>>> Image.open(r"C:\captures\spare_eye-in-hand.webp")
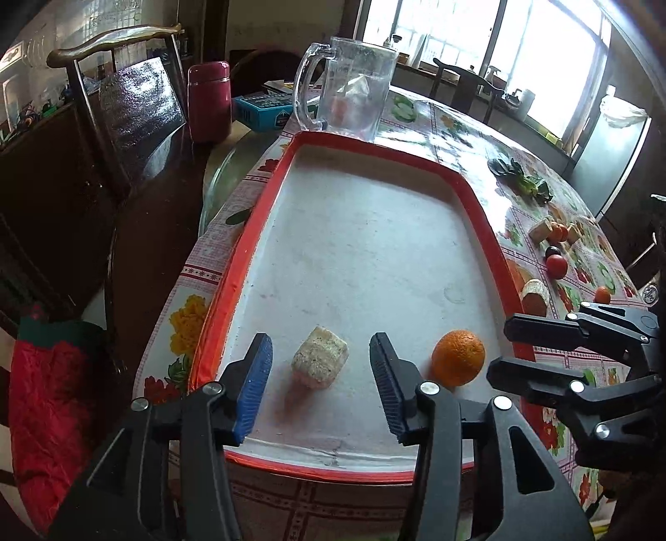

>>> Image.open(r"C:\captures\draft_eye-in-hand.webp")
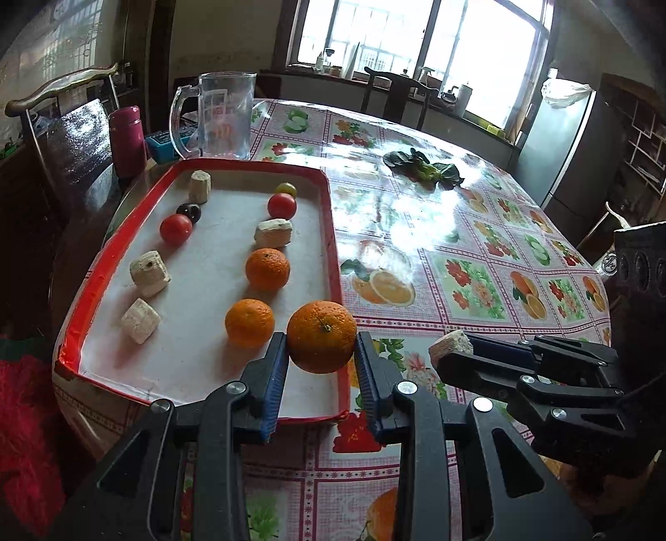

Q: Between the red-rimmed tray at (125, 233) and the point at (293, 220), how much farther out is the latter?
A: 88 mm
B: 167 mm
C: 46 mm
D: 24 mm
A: A
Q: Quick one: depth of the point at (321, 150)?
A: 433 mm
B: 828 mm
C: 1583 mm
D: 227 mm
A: A
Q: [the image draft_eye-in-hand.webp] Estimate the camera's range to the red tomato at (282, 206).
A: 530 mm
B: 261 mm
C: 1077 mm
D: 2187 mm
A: B
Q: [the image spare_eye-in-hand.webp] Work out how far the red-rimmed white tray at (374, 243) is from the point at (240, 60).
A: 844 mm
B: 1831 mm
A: B
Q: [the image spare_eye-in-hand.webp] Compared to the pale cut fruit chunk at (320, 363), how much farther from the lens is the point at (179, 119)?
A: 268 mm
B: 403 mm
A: B
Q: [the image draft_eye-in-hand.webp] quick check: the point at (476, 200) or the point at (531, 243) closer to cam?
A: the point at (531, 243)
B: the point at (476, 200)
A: A
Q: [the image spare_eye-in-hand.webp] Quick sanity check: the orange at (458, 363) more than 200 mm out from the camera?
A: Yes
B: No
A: B
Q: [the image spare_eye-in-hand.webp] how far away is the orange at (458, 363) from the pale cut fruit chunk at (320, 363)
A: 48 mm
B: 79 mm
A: B
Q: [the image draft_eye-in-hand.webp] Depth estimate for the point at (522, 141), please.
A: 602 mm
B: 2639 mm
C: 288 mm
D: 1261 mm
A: D
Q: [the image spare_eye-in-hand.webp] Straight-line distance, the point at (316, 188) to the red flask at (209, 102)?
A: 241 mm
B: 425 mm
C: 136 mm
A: A
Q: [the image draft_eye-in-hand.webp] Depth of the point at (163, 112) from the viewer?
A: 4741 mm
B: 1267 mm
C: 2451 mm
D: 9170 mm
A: B
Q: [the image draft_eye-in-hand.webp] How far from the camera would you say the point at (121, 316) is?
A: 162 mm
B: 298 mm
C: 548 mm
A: A
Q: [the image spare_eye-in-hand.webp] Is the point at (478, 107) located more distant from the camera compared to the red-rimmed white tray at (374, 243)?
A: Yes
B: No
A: A
